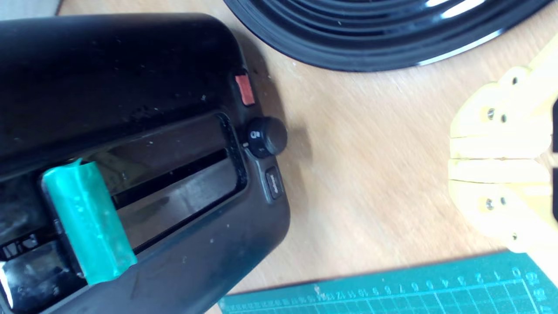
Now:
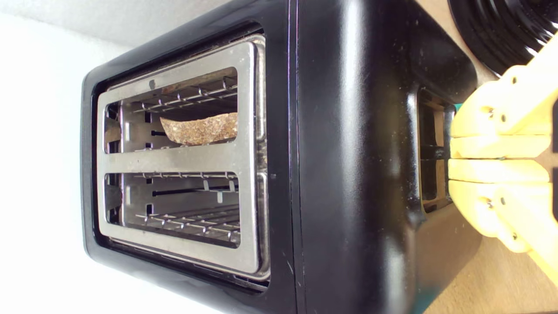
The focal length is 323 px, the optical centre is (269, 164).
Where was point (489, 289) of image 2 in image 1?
[321, 252]
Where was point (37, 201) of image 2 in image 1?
out of view
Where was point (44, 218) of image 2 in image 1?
out of view
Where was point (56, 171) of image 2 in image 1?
out of view
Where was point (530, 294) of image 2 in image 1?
[356, 254]
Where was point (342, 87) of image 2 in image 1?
out of view
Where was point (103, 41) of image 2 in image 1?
out of view
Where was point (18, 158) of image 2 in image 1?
out of view
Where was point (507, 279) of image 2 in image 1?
[333, 241]
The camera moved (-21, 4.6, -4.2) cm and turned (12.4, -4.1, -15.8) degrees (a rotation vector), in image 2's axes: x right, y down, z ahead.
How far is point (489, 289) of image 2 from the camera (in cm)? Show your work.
Same point in image 1: (321, 252)
Lens distortion: small
Corrected for the turn = (321, 252) rotated by (-12.4, 4.1, 15.8) degrees = (312, 350)
Disparity in x = 312 − 489 = -177 px
Pixels from centre = 312 − 269 = 43 px
Depth = (focal length × move right − pixels from centre × move ahead) / disparity = (323 × (-21) − 43 × (-4.2)) / (-177) = (-6783 − (-180.6)) / (-177) = -6602.4 / (-177) = 37.3 cm
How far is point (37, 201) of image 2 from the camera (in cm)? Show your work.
Same point in image 1: out of view, so can't triangulate
Estimated depth ≈ 41.4 cm
